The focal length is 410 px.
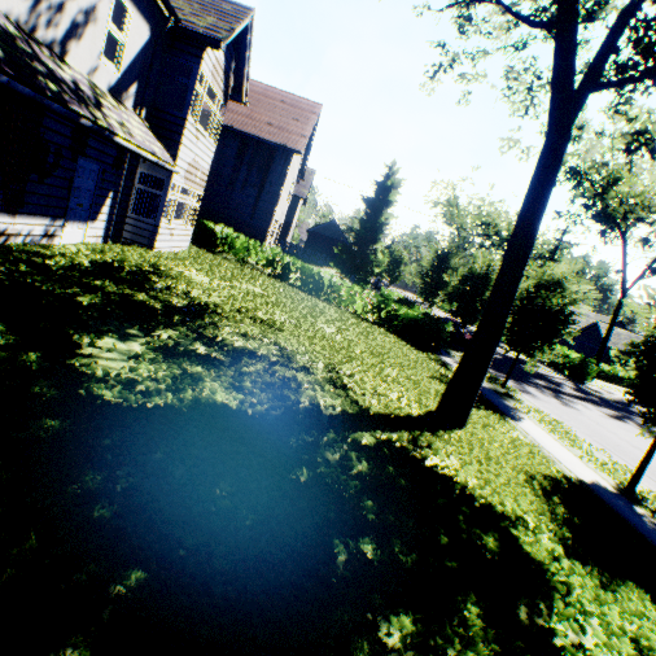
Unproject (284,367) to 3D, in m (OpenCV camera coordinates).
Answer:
(-0.87, 0.77, 8.01)

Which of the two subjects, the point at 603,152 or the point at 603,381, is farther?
the point at 603,381

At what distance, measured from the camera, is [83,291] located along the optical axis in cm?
723

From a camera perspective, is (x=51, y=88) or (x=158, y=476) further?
(x=51, y=88)

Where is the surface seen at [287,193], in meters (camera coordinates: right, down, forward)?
(-3.08, -9.81, 30.29)

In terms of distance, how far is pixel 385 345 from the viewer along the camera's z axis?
18.4m

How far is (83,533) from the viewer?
9.10 feet

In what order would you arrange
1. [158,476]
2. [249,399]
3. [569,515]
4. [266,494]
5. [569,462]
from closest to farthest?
1. [158,476]
2. [266,494]
3. [249,399]
4. [569,515]
5. [569,462]

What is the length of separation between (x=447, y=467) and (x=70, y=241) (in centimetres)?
1068

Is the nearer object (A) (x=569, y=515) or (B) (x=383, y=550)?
(B) (x=383, y=550)

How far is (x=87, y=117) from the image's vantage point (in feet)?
25.0

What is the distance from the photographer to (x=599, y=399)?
94.8 feet

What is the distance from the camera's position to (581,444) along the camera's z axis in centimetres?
1505

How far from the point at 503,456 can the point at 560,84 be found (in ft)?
27.8

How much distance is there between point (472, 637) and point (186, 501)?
2753 millimetres

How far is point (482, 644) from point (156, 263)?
446 inches

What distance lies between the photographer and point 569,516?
8.56m

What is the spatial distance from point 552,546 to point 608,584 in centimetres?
77

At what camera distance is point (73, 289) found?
7071 millimetres

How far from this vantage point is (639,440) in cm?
2034

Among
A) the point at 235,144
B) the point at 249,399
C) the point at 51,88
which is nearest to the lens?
the point at 249,399

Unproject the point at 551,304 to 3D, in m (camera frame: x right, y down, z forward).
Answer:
(9.79, -1.05, 19.16)

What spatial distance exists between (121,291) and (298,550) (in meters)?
6.79
